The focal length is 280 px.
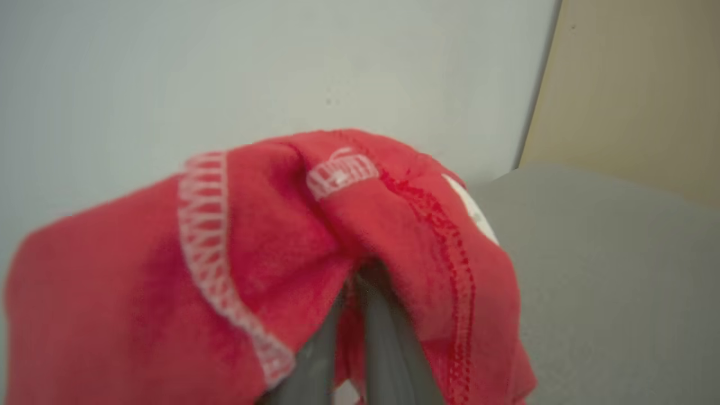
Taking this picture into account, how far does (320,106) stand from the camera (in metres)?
0.465

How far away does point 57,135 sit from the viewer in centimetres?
28.4

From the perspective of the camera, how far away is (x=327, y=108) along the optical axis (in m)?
0.474

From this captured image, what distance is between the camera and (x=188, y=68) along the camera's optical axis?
33.4 cm

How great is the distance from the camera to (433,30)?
53.1 centimetres

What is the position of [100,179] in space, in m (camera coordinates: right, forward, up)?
(-0.317, 0.325, 0.056)

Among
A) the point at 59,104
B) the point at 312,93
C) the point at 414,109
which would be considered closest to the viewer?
the point at 59,104

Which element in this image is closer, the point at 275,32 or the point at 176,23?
the point at 176,23

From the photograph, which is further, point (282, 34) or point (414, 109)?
point (414, 109)

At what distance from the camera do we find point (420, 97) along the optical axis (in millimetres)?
578

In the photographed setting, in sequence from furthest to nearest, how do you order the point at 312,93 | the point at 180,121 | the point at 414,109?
the point at 414,109 > the point at 312,93 > the point at 180,121

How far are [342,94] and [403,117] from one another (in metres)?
0.153

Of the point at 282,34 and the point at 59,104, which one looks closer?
the point at 59,104

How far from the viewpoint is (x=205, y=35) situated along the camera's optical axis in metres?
0.331

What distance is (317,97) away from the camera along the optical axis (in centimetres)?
45.6

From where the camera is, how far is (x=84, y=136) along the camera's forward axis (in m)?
0.299

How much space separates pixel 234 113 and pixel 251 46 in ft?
0.302

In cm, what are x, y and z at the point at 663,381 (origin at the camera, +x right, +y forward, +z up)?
(26.1, 22.0, -13.5)

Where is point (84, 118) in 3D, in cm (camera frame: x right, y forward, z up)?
(-30.8, 29.3, 11.9)

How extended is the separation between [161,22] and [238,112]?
126mm

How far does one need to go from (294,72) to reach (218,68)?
10.9cm

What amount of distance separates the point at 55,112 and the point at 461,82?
2.244 ft

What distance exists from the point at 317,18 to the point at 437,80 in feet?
0.965
